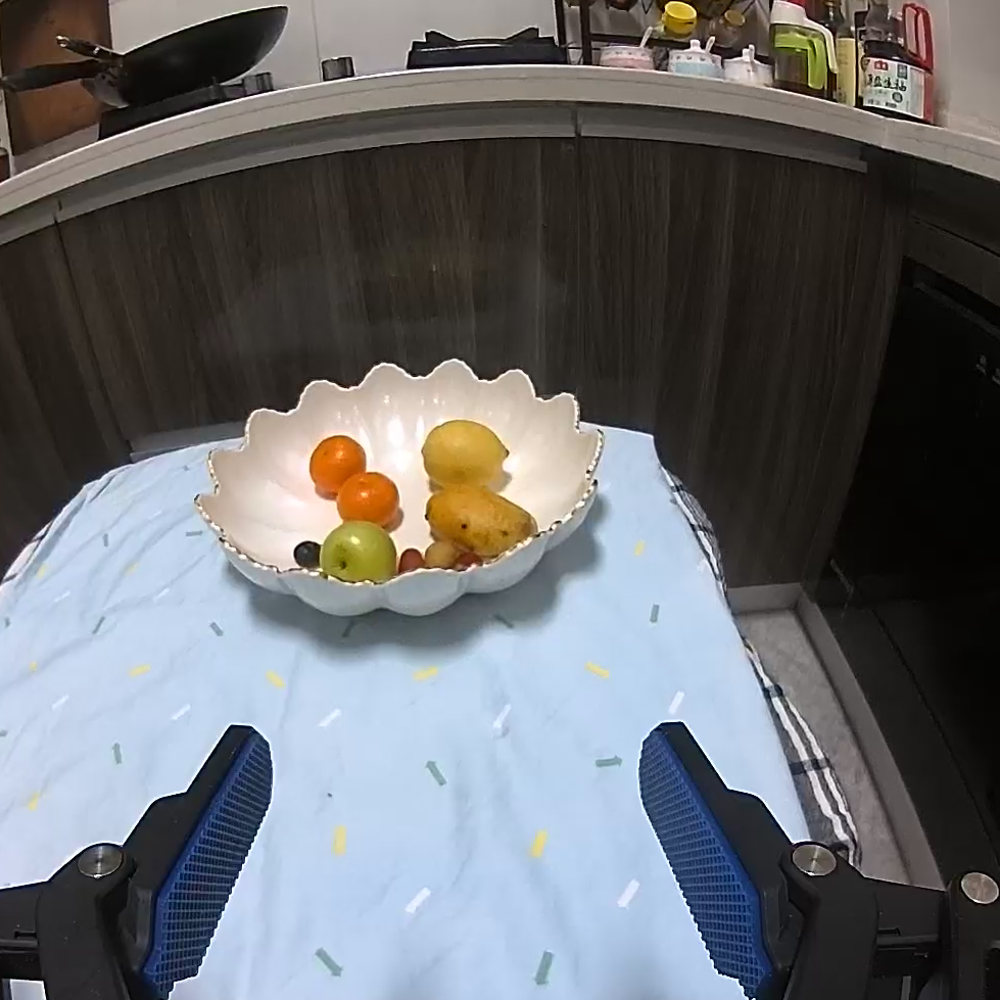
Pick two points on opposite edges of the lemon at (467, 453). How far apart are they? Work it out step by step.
True span ≈ 6.3 cm
Endpoints: (423, 456), (508, 452)
Span in the image = √((508 − 423)² + (456 − 452)²) = 85 px
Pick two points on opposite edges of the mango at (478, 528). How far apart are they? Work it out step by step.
True span ≈ 4.4 cm
Endpoints: (468, 552), (494, 492)
Span in the image = √((494 − 468)² + (552 − 492)²) = 65 px
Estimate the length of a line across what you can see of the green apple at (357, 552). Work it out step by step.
True span ≈ 4.7 cm
Endpoints: (320, 552), (395, 552)
Span in the image = 395 − 320 = 75 px
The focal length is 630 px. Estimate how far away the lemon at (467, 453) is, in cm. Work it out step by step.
Distance = focal length × true span / span in the image = 630 × 6.3 / 85 = 46.7 cm
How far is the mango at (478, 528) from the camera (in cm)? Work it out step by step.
Distance = focal length × true span / span in the image = 630 × 4.4 / 65 = 42.6 cm
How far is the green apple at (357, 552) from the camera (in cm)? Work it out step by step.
Distance = focal length × true span / span in the image = 630 × 4.7 / 75 = 39.5 cm
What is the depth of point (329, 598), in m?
0.351
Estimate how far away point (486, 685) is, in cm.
35.2
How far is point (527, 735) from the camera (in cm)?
32.2
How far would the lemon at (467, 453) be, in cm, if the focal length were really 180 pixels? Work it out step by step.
Distance = focal length × true span / span in the image = 180 × 6.3 / 85 = 13.3 cm
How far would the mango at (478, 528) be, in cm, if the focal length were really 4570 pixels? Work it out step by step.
Distance = focal length × true span / span in the image = 4570 × 4.4 / 65 = 309.4 cm
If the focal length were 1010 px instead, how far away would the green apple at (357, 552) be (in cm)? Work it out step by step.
Distance = focal length × true span / span in the image = 1010 × 4.7 / 75 = 63.3 cm
